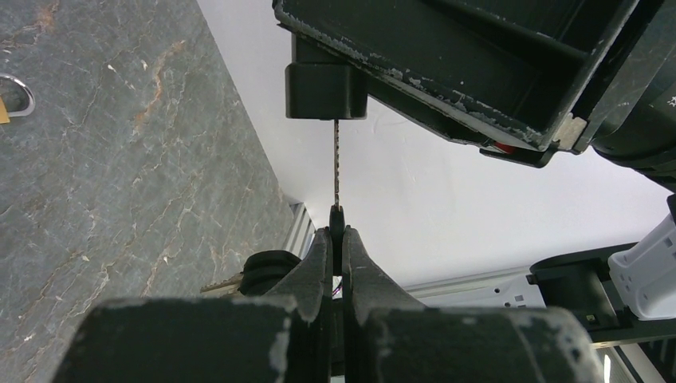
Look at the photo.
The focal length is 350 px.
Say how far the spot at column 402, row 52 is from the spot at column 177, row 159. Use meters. 0.347
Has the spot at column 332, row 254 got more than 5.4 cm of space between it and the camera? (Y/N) Y
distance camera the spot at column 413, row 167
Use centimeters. 65.1
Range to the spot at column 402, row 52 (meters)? 0.094
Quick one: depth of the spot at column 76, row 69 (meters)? 0.284
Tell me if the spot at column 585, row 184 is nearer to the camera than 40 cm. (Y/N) N
